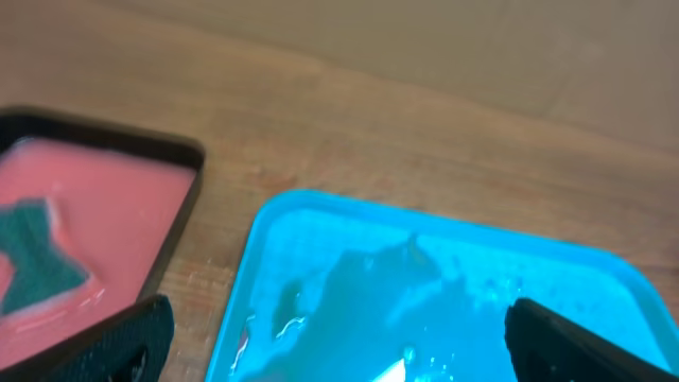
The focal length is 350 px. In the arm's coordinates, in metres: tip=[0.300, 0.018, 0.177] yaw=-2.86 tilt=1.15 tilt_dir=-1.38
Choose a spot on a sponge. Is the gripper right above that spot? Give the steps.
Sponge: at (48, 275)
Spot straight below the gripper: below the image
Error right in the image ≈ -0.167 m
Error up in the image ≈ 0.067 m
Image right, in the arm's axes = (cos(yaw), sin(yaw)) = (cos(-2.86), sin(-2.86)) = (-0.961, -0.278)
Image up, in the arm's axes = (-sin(yaw), cos(yaw)) = (0.278, -0.961)
Move = error right · image right + error up · image up = -0.167 · (-0.961, -0.278) + 0.067 · (0.278, -0.961) = (0.179, -0.018) m
Target = tip + move = (0.300, 0.018) + (0.179, -0.018) = (0.479, 0.000) m
Distance to move = √(0.179² + (-0.018)²) = 0.180 m
Lined up (within 0.02 m)? 0.180 ≥ 0.02, so no
